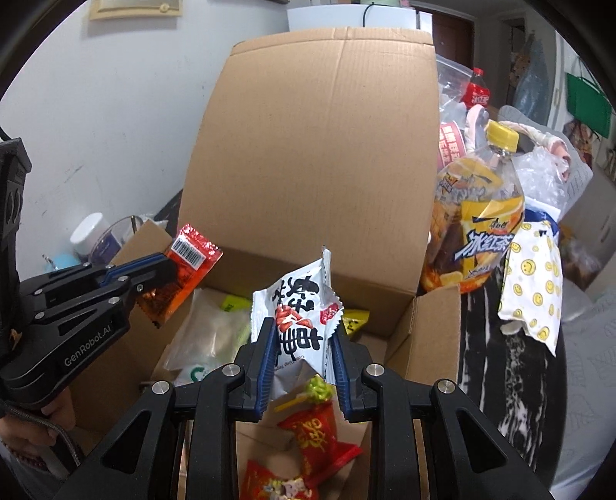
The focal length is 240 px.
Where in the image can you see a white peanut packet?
[298,308]

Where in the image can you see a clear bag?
(216,335)

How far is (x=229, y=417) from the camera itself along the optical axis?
0.060 m

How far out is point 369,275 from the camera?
167 mm

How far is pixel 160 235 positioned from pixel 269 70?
200 mm

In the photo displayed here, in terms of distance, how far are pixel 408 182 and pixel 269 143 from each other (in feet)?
0.380

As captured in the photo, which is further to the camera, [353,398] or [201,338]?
[201,338]

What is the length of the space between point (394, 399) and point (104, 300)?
14.3 cm

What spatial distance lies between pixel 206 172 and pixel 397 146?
0.171m

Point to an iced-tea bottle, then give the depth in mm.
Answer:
[481, 215], 153 mm

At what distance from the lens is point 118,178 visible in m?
0.322

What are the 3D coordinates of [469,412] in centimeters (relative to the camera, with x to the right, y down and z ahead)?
(5.2, 4.7, 4.9)

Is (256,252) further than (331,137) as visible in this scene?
Yes

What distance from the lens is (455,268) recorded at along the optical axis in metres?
0.204

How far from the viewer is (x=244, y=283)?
0.238 metres

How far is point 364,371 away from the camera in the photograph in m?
0.077

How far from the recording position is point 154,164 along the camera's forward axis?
397 millimetres

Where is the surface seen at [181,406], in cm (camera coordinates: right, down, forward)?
(-4.0, 4.8, 6.1)

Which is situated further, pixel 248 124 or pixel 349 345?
pixel 248 124

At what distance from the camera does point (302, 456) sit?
136 millimetres

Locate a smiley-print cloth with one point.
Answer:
[535,285]
